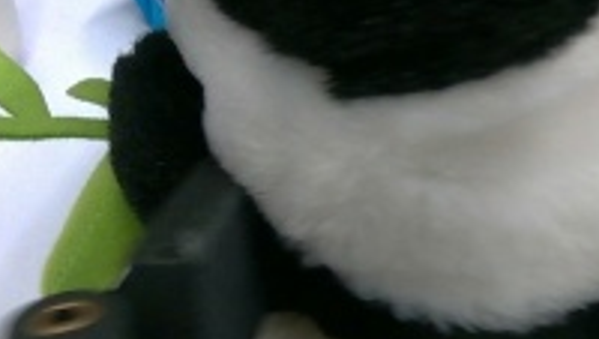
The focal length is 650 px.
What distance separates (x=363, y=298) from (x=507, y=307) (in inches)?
0.91

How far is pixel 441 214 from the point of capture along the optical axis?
0.294ft

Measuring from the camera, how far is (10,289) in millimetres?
246

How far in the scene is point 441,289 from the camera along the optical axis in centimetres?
9.7

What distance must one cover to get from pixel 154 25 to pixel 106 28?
31 millimetres

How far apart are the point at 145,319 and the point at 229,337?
0.040 ft

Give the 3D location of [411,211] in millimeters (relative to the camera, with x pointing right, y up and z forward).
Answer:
(16, -6, 91)

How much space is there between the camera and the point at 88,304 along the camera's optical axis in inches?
2.77

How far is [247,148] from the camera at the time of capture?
0.083m

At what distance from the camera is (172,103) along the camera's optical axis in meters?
0.099

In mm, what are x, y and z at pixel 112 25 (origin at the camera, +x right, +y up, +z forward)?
(-96, 76, 356)

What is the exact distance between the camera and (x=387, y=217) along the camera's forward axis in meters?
0.092

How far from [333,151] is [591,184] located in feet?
0.116

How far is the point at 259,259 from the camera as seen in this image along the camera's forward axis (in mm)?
90

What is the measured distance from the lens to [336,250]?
0.286 ft

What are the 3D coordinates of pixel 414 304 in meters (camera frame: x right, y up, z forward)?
(0.018, -0.021, 0.101)

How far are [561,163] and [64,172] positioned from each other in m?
0.239

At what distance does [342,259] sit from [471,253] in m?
0.019
